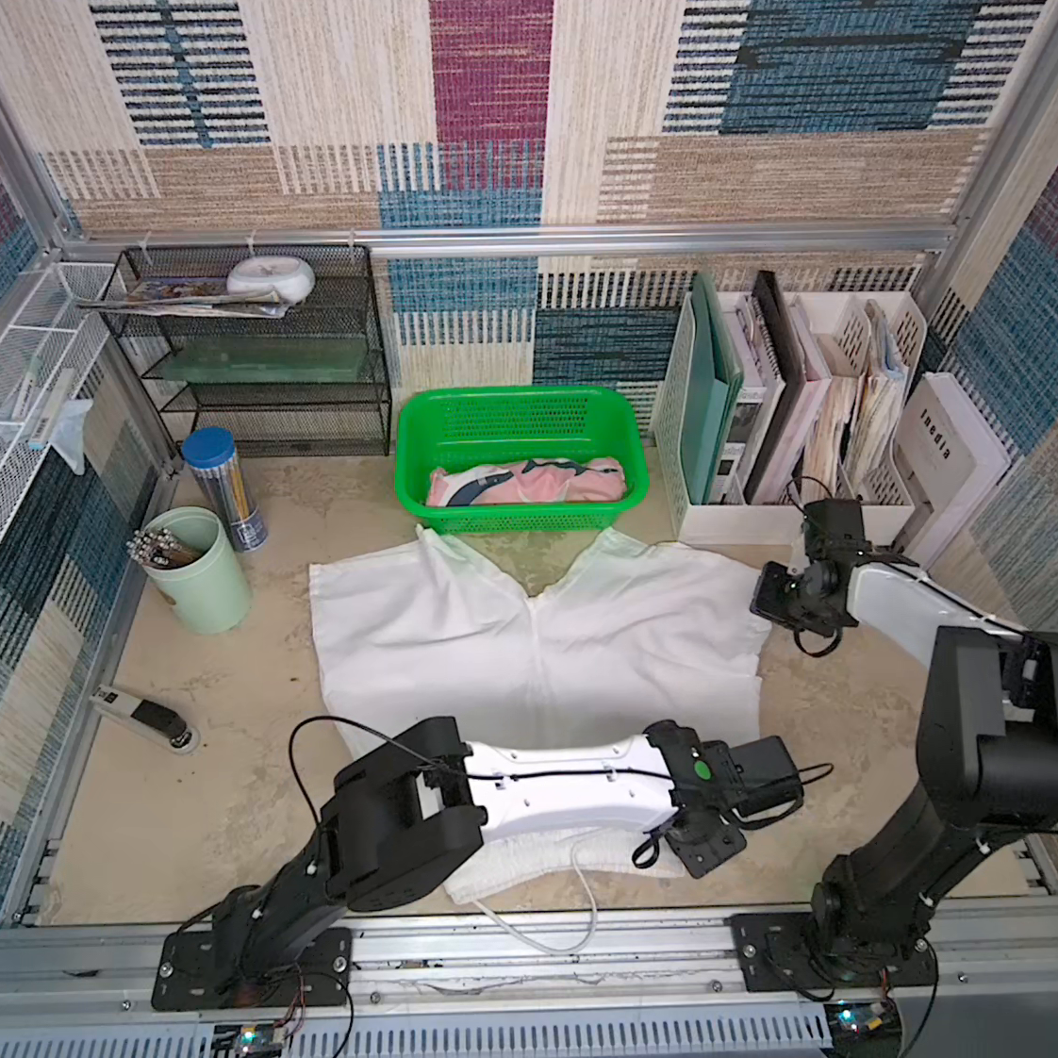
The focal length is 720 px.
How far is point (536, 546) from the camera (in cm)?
110.0
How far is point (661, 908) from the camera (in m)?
0.794
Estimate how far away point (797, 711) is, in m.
0.928
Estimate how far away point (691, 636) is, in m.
0.977
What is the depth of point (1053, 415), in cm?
82.6
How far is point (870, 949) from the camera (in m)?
0.693
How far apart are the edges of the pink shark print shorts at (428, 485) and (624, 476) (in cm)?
29.5
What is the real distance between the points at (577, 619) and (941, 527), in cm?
52.1
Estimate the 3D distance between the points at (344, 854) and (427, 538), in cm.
56.9
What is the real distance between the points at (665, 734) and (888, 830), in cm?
20.7
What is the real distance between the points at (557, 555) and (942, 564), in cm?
55.8
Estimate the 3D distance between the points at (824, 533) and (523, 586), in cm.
41.2
